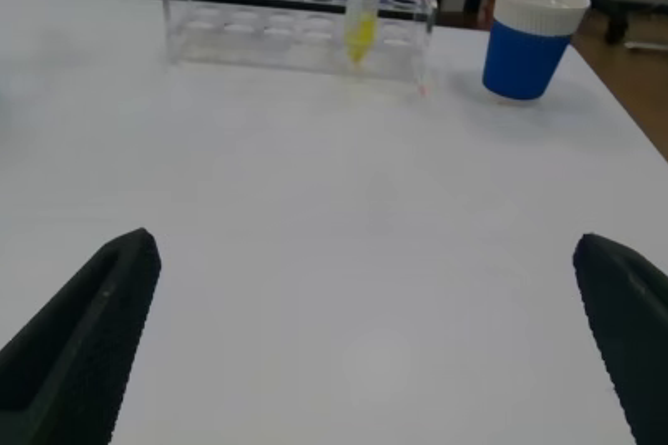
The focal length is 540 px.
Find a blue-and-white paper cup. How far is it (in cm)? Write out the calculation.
Pixel: (535, 24)
Edges: (526, 99), (542, 0)
Span in pixels = √((542 − 526)² + (99 − 0)²) = 100 px
Actual span ≈ 8.5 cm
Depth = focal length × actual span / span in pixels = 540 × 8.5 / 100 = 45.9 cm
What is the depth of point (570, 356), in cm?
28.3
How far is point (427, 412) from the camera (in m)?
0.251
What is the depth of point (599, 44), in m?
2.740
